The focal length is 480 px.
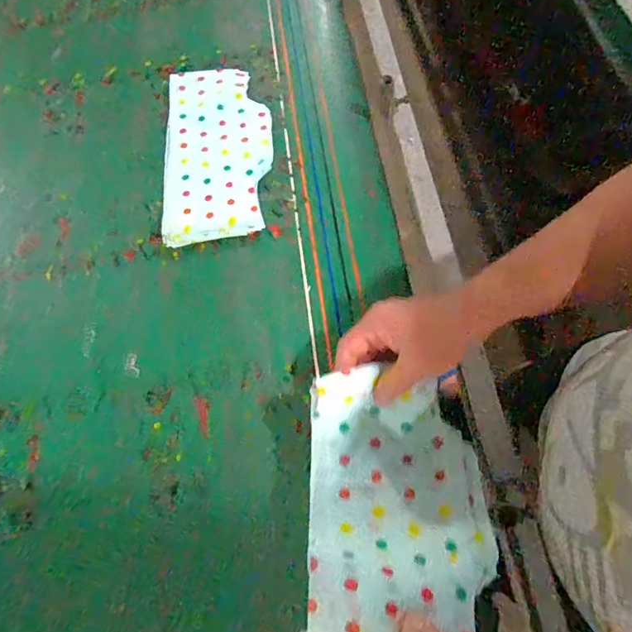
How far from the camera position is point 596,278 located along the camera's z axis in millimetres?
397

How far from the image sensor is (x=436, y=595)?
37.3 centimetres

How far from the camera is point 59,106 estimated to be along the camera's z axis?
748 mm

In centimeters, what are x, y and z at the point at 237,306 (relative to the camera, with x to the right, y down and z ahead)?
(-9.1, -1.5, 58.6)

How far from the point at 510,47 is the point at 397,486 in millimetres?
742

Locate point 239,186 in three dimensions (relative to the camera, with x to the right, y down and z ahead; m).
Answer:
(-0.098, -0.174, 0.623)

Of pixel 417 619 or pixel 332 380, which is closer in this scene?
pixel 417 619

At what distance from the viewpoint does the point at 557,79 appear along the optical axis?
752 millimetres

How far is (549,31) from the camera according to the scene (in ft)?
2.381

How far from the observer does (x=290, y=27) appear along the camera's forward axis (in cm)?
74.9

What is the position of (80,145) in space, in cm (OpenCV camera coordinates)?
(-34.7, -25.9, 72.1)

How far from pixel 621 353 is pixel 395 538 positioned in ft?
0.749

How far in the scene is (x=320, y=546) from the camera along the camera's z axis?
0.381 metres

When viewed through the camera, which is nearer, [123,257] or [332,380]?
[332,380]

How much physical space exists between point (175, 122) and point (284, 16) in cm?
27.6

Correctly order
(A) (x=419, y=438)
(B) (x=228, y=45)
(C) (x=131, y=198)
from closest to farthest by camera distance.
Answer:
(A) (x=419, y=438) < (C) (x=131, y=198) < (B) (x=228, y=45)

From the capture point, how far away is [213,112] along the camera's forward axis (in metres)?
0.680

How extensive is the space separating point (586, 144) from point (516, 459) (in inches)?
25.66

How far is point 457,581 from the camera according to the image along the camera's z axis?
38.3cm

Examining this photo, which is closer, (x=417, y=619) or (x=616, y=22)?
(x=417, y=619)

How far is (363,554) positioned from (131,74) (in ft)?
2.482

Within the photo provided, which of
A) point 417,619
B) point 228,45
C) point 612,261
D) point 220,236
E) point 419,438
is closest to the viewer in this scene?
point 417,619

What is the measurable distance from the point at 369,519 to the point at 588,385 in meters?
0.206
